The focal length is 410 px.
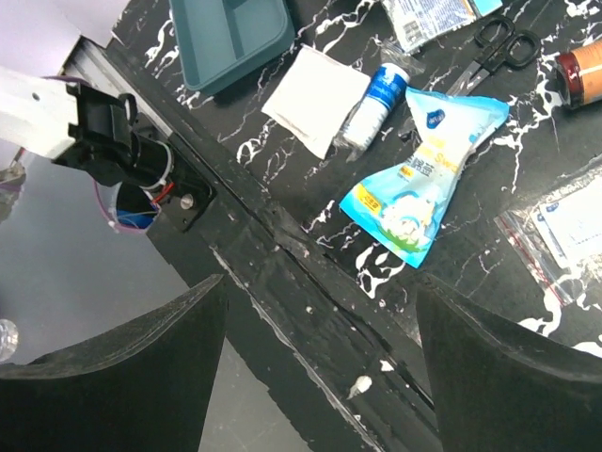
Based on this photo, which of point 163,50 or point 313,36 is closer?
point 313,36

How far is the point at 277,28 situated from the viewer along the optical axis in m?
0.499

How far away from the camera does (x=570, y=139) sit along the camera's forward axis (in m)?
0.328

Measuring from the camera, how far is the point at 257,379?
436 millimetres

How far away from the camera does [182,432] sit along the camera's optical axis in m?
0.103

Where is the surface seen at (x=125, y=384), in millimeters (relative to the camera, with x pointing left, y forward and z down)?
(32, 75, 29)

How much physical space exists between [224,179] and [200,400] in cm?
41.0

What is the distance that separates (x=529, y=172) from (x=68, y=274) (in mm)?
623

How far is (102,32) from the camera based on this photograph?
0.690 meters

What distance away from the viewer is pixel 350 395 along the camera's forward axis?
387 millimetres

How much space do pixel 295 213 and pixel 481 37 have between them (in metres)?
0.252

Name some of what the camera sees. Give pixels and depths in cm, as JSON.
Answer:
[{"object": "blue packet", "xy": [420, 174], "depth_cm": 34.9}, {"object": "blue-capped vial", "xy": [376, 94], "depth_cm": 39.3}]

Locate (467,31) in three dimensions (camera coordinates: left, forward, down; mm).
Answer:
(-162, 385, -188)

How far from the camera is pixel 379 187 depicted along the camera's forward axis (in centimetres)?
37.5

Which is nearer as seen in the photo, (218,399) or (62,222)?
(218,399)

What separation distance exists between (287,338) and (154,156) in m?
0.272

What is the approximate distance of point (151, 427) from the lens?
85 mm

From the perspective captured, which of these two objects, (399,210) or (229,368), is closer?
(399,210)
